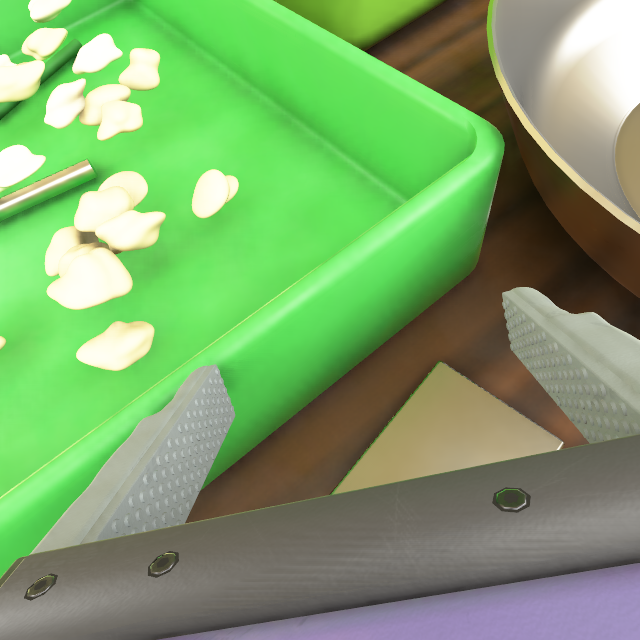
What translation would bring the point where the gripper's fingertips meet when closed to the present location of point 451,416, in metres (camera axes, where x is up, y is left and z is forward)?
(-0.040, -0.058, 0.083)

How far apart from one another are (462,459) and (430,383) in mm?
46

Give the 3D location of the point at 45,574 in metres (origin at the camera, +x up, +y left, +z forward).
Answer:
(-0.041, 0.044, 0.076)

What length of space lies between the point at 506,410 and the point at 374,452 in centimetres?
7.7

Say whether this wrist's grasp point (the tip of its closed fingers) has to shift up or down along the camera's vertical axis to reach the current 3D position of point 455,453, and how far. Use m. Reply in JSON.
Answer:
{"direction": "down", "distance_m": 0.057}

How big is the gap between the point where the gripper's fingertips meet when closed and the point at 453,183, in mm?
103

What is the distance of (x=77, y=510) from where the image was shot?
4.43 inches

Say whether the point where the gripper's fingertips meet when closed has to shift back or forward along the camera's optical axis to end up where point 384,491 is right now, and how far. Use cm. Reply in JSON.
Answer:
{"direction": "back", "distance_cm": 11.3}

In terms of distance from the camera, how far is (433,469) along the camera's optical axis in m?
0.25

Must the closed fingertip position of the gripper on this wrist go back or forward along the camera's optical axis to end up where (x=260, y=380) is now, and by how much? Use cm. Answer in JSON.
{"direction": "forward", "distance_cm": 4.1}

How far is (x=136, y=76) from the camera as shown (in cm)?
33.3

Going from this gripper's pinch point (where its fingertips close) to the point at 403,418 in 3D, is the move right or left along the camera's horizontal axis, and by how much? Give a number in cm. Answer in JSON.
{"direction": "right", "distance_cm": 3.2}

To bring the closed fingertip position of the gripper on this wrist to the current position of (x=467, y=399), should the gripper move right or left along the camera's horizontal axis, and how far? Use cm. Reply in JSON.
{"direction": "right", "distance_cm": 6.8}

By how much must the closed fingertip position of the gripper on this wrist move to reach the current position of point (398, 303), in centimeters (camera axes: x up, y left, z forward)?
(2.4, -2.9, 8.5)

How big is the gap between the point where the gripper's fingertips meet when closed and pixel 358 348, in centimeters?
9.1

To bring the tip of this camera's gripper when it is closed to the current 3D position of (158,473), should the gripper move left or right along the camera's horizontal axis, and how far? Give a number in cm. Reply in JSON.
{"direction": "left", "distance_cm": 5.9}

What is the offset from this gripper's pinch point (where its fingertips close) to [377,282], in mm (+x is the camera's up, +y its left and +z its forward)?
(33, -13, 52)

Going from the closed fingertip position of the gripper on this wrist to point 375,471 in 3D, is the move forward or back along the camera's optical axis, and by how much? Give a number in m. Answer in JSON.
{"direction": "forward", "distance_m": 0.073}

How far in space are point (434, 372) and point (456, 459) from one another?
0.168ft

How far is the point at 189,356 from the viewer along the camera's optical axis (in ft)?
0.98
